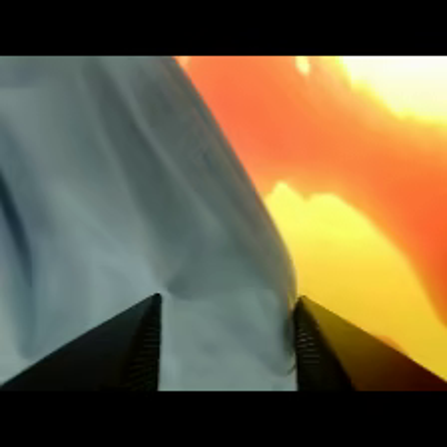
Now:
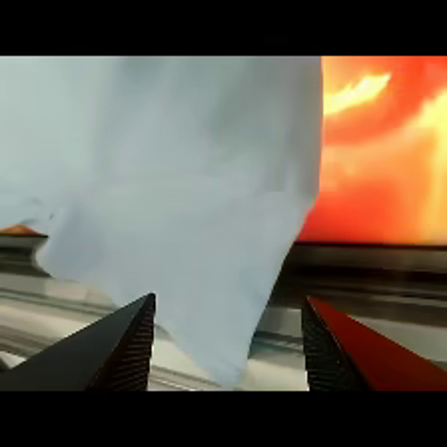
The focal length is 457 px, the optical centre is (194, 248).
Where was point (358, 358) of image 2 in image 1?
on the gripper
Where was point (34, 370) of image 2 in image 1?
on the gripper
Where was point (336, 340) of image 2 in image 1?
on the gripper
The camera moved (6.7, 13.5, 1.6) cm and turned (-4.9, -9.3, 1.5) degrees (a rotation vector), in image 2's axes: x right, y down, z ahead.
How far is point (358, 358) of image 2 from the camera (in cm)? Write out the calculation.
Same point in image 1: it moves with the camera, so can't triangulate
Depth ≈ 13.3 cm
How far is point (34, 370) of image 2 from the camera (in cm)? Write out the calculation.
Same point in image 1: it moves with the camera, so can't triangulate
Depth ≈ 11.2 cm
